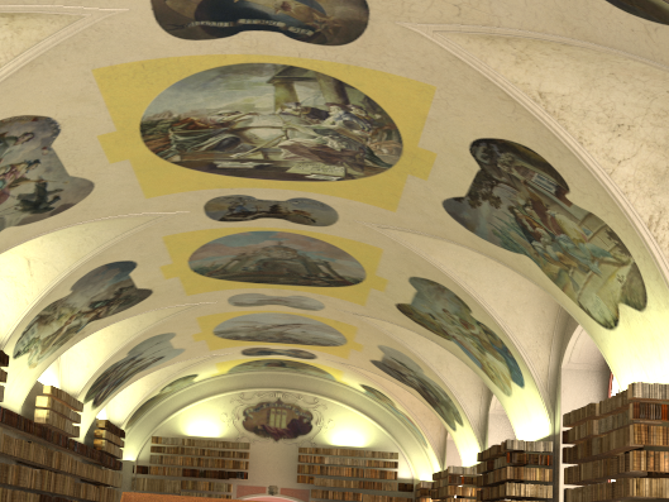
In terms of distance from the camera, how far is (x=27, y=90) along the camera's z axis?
13716mm

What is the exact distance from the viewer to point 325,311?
93.1ft

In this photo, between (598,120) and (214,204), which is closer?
(598,120)

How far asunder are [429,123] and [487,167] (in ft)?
3.76

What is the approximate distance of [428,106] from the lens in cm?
1450

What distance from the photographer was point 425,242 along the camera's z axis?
20310mm

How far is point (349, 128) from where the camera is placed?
15923mm

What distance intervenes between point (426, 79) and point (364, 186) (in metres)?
4.63

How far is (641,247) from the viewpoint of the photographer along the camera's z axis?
46.7ft

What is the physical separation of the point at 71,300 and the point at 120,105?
8598mm

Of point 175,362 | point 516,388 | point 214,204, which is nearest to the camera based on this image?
point 214,204

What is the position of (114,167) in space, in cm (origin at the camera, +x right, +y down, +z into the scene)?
(-338, -128, 1712)

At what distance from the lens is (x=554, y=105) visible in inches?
521

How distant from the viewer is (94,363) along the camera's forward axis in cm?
2890

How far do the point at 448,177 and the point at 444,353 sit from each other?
1260 cm

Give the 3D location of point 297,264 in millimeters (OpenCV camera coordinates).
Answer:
(-795, 302, 24110)

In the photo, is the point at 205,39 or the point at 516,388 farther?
the point at 516,388

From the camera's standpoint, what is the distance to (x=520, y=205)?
16.1 meters

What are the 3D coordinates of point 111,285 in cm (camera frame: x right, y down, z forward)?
(-467, 71, 2324)

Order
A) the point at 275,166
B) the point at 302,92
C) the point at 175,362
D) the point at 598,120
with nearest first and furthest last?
the point at 598,120 → the point at 302,92 → the point at 275,166 → the point at 175,362

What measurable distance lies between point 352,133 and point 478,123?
2.31 m

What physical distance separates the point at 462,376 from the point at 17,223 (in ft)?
48.1
